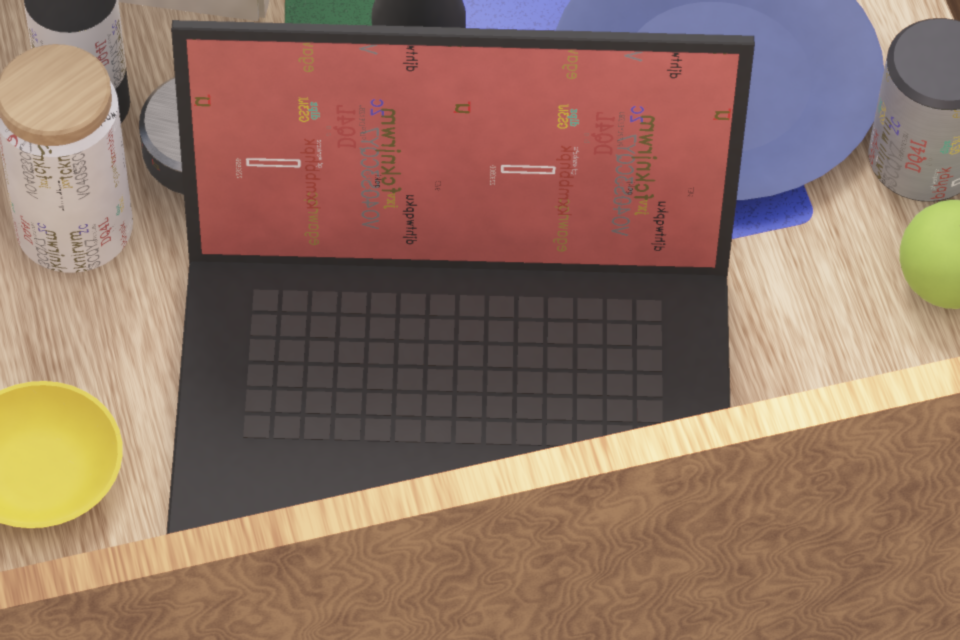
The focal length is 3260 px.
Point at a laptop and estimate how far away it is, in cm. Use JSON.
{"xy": [443, 249], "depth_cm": 210.2}
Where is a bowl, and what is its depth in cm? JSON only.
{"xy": [54, 453], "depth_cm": 204.5}
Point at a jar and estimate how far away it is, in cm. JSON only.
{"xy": [64, 158], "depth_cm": 201.3}
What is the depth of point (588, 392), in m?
2.066
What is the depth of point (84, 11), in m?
2.073
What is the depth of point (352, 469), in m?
2.033
